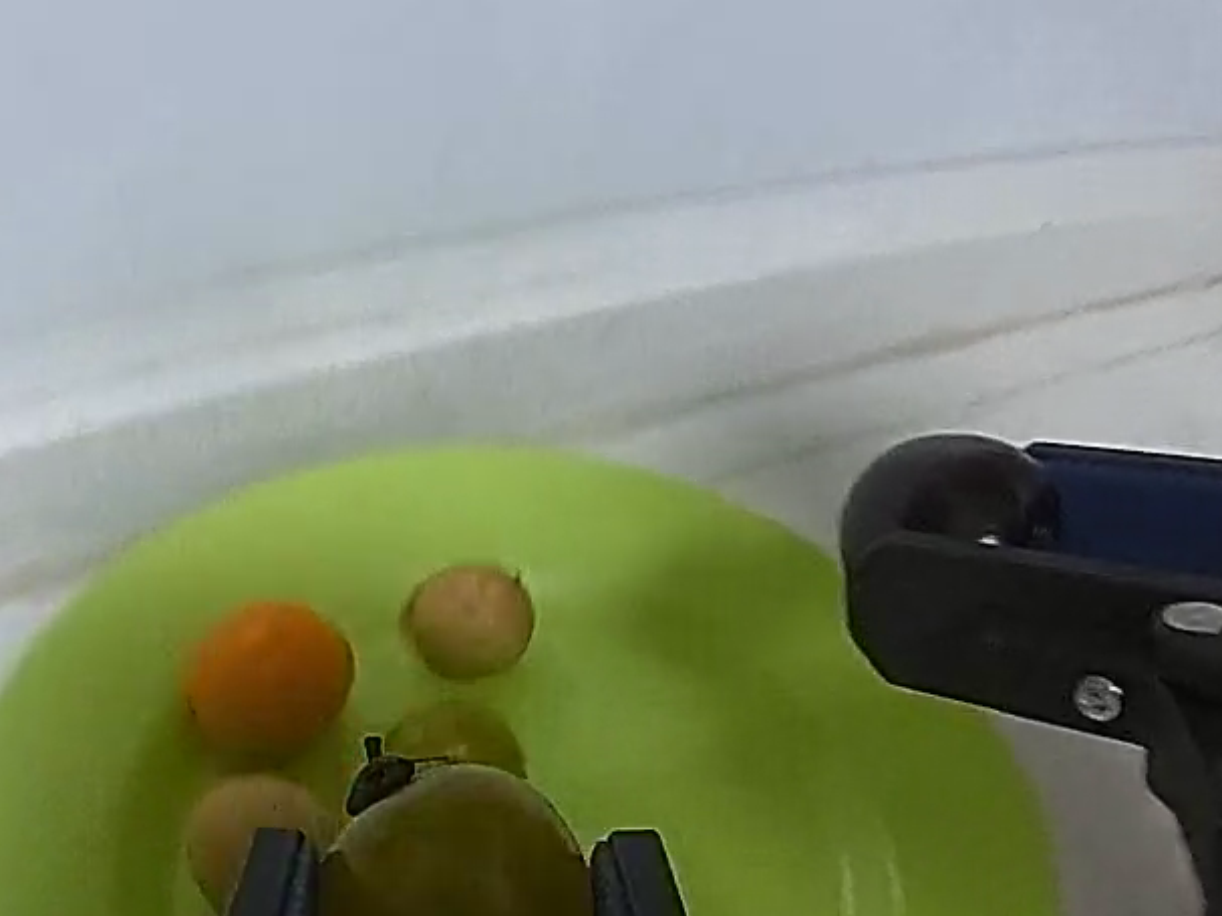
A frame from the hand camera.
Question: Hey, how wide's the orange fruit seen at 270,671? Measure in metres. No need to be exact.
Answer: 0.03 m

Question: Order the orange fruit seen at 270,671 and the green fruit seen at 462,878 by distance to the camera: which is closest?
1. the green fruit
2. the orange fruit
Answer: 1

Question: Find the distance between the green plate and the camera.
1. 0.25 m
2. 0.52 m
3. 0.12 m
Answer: 1

